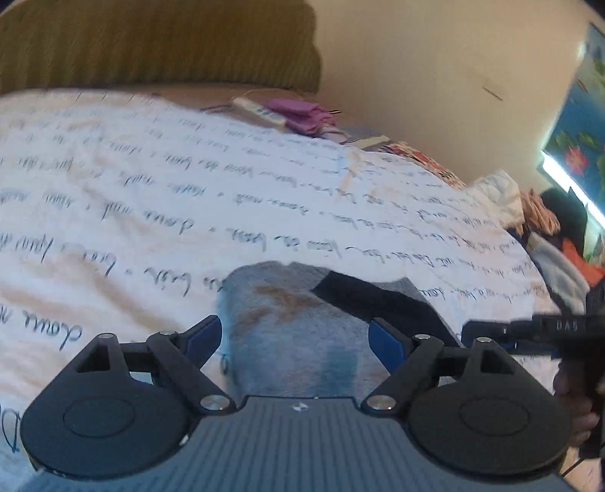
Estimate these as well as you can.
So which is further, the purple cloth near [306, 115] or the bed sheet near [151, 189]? The purple cloth
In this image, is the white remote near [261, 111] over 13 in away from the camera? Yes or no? Yes
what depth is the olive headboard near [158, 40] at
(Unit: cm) About 65.3 cm
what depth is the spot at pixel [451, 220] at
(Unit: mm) About 521 mm
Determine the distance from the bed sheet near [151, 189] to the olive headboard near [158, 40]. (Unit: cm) About 79.3 cm
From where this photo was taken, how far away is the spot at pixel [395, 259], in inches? About 13.4 in
